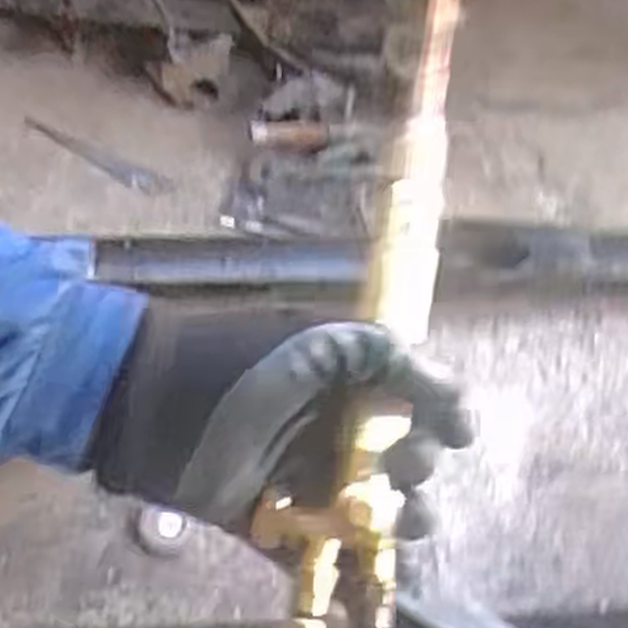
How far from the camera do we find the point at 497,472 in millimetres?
1659

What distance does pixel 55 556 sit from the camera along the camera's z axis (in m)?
1.391

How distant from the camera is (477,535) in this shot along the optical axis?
1488 mm

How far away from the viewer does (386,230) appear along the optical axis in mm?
469

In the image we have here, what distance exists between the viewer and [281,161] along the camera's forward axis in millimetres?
1920

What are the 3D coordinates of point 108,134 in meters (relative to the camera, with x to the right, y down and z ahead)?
(-0.408, -0.356, 2.013)

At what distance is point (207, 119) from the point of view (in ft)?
6.599

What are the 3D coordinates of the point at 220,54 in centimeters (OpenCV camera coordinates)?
(-17.9, -49.8, 196.5)

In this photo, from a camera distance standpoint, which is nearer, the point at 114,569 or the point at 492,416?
the point at 114,569

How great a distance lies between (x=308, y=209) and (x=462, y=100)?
0.476 metres

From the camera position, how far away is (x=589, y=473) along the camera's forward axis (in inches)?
61.05

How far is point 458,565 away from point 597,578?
0.193 meters

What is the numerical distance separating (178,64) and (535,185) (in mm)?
736

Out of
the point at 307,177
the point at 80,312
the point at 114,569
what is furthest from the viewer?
the point at 307,177

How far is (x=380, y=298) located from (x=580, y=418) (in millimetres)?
1260

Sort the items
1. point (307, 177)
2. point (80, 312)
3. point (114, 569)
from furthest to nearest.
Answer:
point (307, 177) > point (114, 569) > point (80, 312)

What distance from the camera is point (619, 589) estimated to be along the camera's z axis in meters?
1.466

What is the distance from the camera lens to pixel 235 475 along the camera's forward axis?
41.4 centimetres

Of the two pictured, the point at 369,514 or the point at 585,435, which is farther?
the point at 585,435

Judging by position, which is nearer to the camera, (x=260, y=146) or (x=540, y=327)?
(x=540, y=327)

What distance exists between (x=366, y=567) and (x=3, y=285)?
0.180m

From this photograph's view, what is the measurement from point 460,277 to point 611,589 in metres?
0.539

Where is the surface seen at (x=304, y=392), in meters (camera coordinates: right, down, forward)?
(-0.004, 0.032, 0.419)
